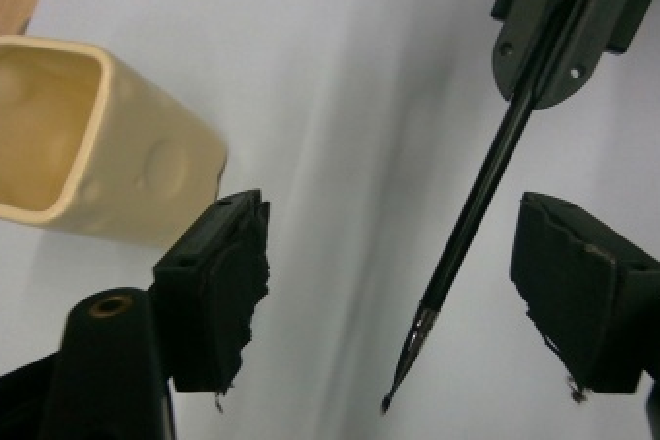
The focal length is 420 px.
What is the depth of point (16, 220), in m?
0.17
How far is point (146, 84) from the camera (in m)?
0.20
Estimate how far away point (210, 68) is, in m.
0.30
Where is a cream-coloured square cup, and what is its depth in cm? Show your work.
Location: (78, 154)
Endpoints: (65, 229), (101, 49)
Size in pixels = √((101 − 65)² + (229 − 49)²) = 184 px
Physical size ≈ 7.9 cm
Distance from the camera = focal length × physical size / size in pixels = 420 × 7.9 / 184 = 18.0 cm
